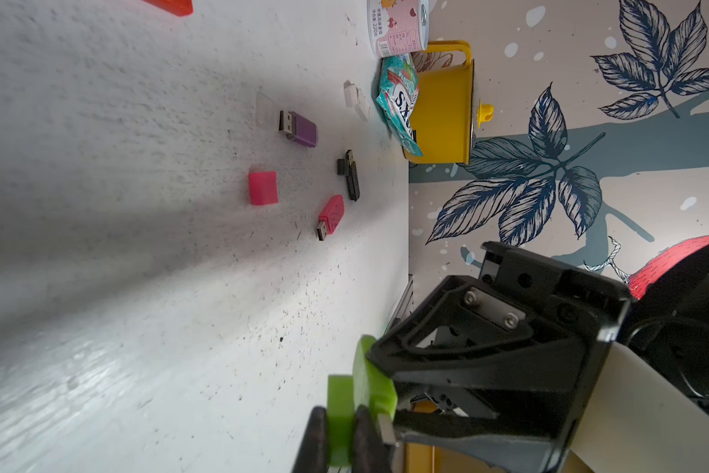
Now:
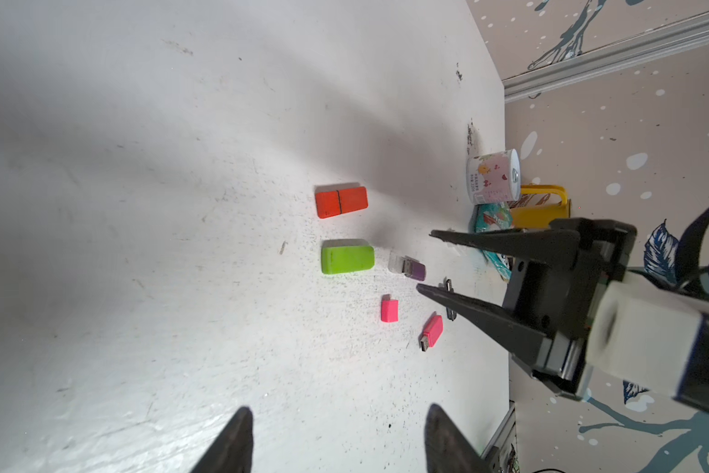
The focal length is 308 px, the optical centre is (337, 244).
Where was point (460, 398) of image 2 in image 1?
[365, 285]
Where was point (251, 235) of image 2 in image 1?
out of view
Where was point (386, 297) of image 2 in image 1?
[258, 168]
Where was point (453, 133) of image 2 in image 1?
out of view
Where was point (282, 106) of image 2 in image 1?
out of view
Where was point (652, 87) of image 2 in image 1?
out of view
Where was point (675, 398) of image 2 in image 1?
moved
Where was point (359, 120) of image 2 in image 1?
out of view
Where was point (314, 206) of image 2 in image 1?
out of view
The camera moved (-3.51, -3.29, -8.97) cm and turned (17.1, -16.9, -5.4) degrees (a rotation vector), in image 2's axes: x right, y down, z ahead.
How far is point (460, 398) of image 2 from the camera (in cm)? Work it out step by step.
Same point in image 1: (365, 285)
Lens distortion: small, but non-square pixels can throw off triangulation
Depth ≈ 43.1 cm
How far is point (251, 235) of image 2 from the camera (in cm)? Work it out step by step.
Same point in image 1: out of view, so can't triangulate
Depth ≈ 17.1 cm
